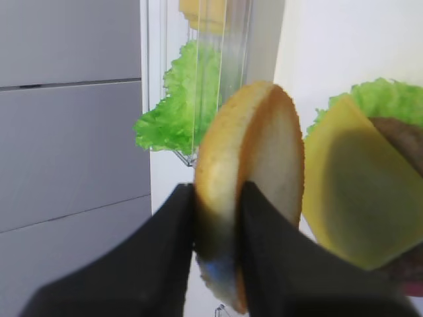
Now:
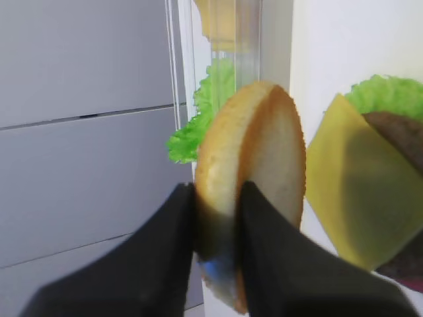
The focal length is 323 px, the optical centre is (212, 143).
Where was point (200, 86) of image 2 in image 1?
[172, 66]
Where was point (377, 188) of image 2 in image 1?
[380, 195]
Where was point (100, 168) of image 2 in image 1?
[43, 144]
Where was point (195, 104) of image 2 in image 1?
[164, 86]
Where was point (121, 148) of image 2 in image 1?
[68, 124]
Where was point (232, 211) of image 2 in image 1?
moved
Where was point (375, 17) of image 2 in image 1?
[379, 17]
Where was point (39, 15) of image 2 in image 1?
out of view
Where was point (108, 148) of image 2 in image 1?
[53, 123]
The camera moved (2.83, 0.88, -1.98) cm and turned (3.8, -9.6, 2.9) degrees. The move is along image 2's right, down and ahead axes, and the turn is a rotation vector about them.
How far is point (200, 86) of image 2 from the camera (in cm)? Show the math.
Same point in image 1: (172, 66)
Lens distortion: small
Corrected for the turn = (172, 66) rotated by (-3.8, 9.6, -2.9) degrees = (223, 90)
Parallax in x = 223 - 200 = 23 px
Pixels from centre = 223 - 212 = 11 px
Depth = (focal length × move right - pixels from centre × move ahead) / parallax = (323 × 2.83 - 11 × (-1.98)) / 23 = (914.09 - (-21.78)) / 23 = 935.87 / 23 = 40.7 cm
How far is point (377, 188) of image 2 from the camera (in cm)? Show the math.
Same point in image 1: (380, 195)
Lens distortion: small
Corrected for the turn = (380, 195) rotated by (-3.8, 9.6, -2.9) degrees = (462, 213)
Parallax in x = 462 - 377 = 85 px
Pixels from centre = 462 - 212 = 250 px
Depth = (focal length × move right - pixels from centre × move ahead) / parallax = (323 × 2.83 - 250 × (-1.98)) / 85 = (914.09 - (-495)) / 85 = 1409.09 / 85 = 16.6 cm
